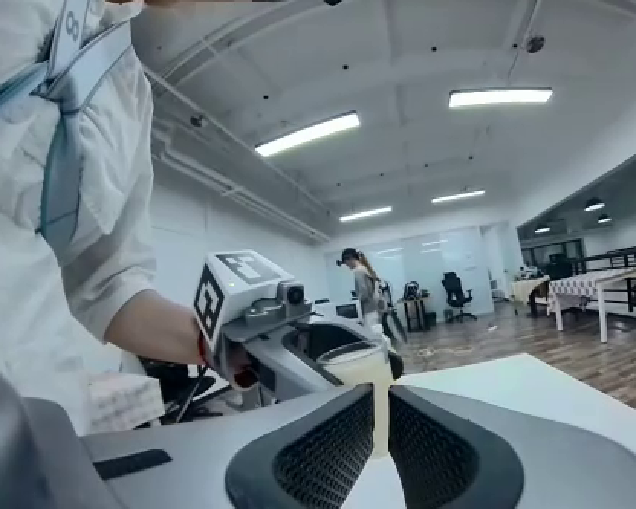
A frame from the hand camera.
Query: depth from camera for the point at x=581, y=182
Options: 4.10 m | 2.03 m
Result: 2.03 m
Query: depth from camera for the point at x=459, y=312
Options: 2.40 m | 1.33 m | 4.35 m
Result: 4.35 m
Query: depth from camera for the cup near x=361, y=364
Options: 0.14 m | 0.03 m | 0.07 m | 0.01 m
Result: 0.14 m
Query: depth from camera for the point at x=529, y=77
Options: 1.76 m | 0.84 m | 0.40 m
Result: 1.76 m
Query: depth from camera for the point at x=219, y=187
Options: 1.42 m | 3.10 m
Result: 3.10 m
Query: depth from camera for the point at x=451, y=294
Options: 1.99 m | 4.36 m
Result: 4.36 m
